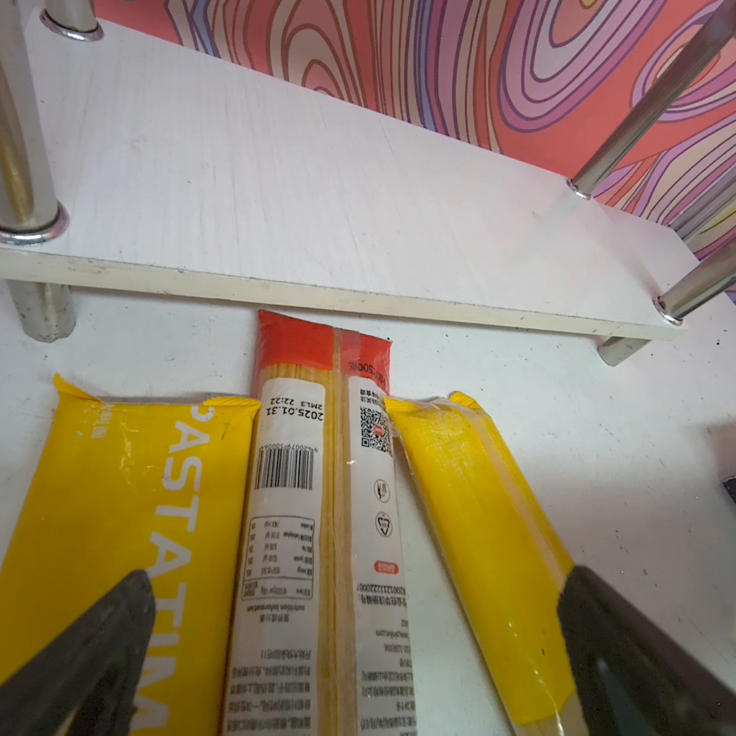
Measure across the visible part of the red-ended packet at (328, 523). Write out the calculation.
Physical size ≈ 7.2 cm
Endpoints: (245, 521), (399, 525)
Size in pixels = √((399 - 245)² + (525 - 521)²) = 154 px
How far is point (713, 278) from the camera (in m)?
0.328
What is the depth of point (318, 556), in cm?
17.3
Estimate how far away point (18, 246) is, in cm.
15.6
